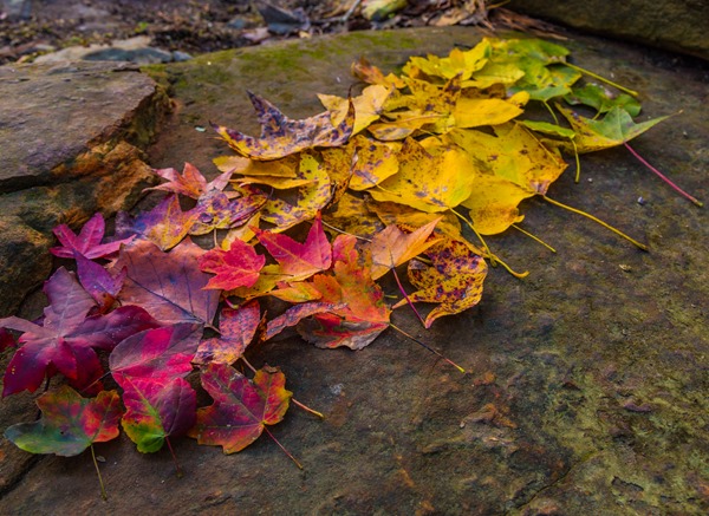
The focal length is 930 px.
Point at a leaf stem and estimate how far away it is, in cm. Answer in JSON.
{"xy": [597, 221], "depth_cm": 71.7}
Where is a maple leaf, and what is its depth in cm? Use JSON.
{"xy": [287, 132], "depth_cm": 74.0}
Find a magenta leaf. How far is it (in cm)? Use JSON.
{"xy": [167, 282], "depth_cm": 63.1}
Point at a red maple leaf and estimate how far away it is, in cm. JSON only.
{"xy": [340, 304], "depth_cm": 61.6}
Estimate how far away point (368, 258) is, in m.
0.649
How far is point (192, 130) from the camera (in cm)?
79.5
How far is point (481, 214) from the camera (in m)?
0.705
